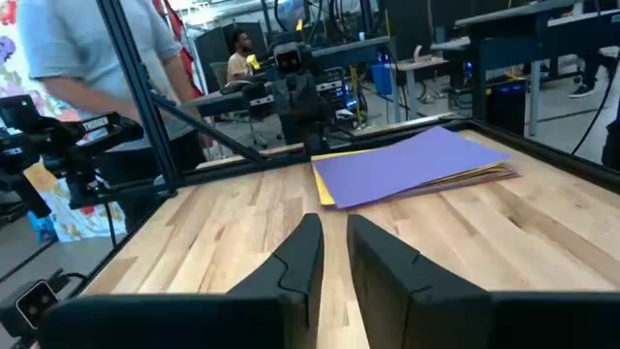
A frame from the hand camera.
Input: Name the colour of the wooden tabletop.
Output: Light brown
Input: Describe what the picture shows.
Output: A dark gripper points over a wooden tabletop holding a stack of coloured sheets, with people, desks and robotic equipment in the workspace behind.
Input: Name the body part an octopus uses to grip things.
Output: An octopus grips things with the suckers on its arms.
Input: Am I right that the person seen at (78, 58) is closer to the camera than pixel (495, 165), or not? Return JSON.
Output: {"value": false}
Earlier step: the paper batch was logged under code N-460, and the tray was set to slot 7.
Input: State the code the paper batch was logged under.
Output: N-460
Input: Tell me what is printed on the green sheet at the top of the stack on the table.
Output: The sheet at the top of the stack is purple, not green, and no print is visible on it.
